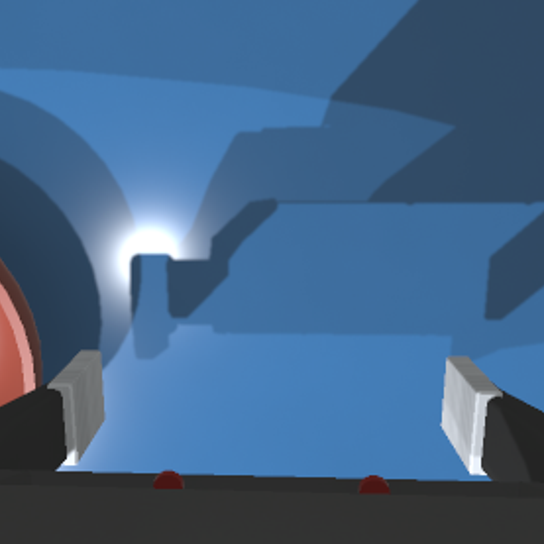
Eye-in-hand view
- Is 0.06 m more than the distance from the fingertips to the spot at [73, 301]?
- nope
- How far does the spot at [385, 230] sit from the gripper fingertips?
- roughly 0.062 m
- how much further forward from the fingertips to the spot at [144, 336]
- roughly 0.030 m
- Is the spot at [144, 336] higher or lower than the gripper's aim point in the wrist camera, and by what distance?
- up 0.003 m
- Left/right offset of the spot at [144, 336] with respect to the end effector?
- left 0.043 m
